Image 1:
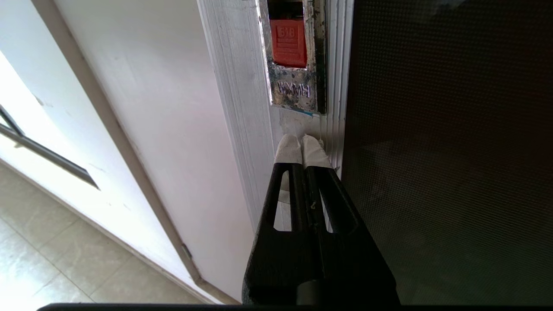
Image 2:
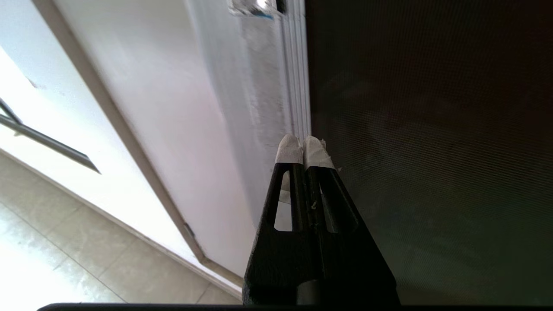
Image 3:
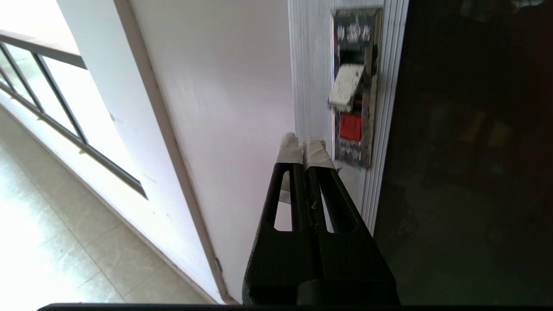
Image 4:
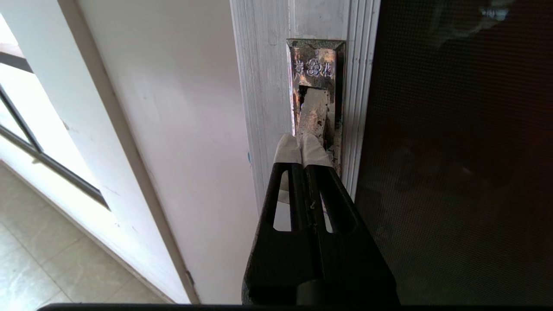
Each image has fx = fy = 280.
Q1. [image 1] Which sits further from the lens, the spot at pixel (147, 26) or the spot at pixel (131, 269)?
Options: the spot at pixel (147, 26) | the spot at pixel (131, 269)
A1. the spot at pixel (131, 269)

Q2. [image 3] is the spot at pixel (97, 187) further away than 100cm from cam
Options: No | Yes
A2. Yes

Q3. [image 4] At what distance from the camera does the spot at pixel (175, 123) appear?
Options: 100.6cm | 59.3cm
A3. 59.3cm

